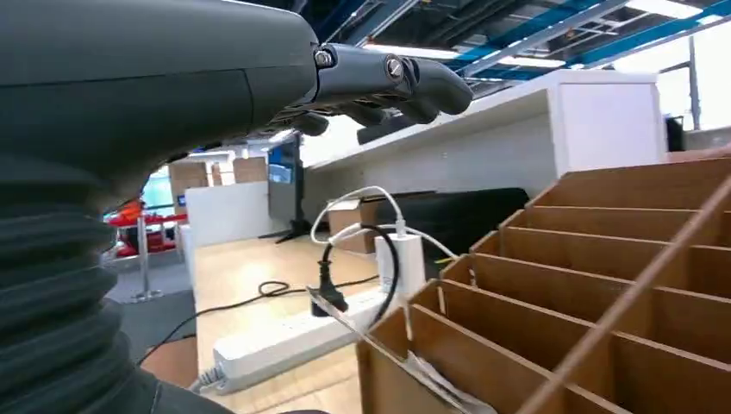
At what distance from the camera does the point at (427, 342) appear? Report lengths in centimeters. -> 19.0 centimeters
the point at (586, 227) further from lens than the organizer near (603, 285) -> Yes
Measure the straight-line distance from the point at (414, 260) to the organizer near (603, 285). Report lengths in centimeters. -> 26.0 centimeters
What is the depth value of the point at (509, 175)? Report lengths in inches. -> 27.8 inches
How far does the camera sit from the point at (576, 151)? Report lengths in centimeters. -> 42.3 centimeters
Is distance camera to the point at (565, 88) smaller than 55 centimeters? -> Yes
